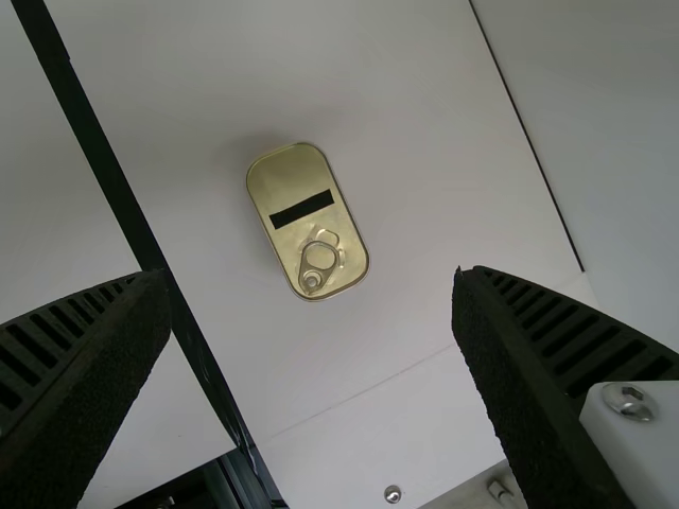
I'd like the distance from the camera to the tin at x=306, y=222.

Approx. 10.7 inches.

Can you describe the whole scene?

A gold-coloured, rounded rectangular tin with a ring pull and a black bar on its lid sits on a plain white surface. Two dark, ridged gripper fingers reach in from the lower left and lower right. A black strip runs diagonally down the left side, and a thin dark line crosses the upper right.

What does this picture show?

It shows a view from above of a small gold-coloured ring-pull tin lying on a white surface, with a gripper's dark fingers on either side of the frame.

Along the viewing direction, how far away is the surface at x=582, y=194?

Approx. 12.5 inches.

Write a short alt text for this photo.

A gold-coloured tin with a ring pull on a white surface, seen between two black gripper fingers.

